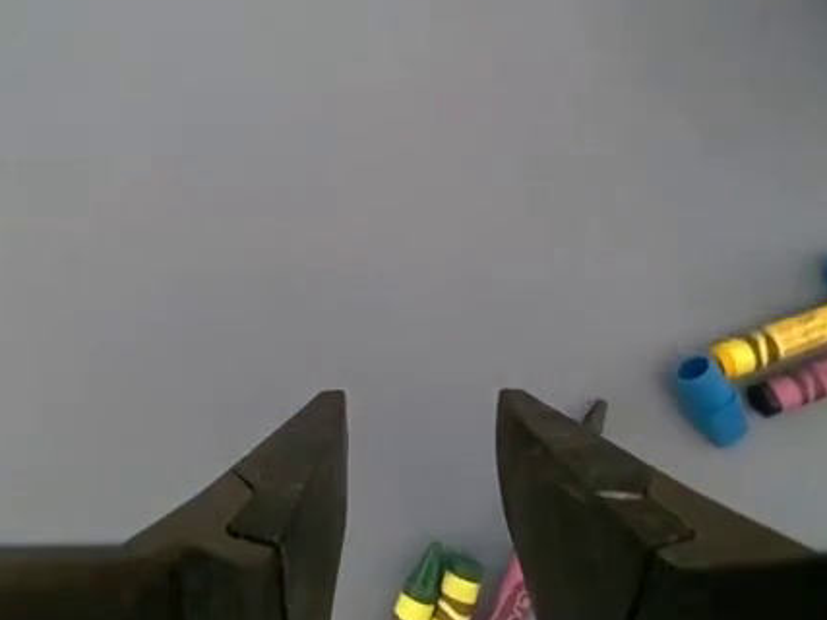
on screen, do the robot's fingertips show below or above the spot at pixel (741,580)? above
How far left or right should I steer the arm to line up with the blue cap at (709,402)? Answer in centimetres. 6.9 cm right
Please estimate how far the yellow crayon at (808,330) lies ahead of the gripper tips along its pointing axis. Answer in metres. approx. 0.042 m
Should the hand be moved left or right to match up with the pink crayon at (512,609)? right
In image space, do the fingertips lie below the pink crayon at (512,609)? no
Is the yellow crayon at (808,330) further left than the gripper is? no
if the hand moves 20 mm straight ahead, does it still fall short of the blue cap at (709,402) yes
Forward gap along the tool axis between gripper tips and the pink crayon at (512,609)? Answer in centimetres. approx. 1.8 cm
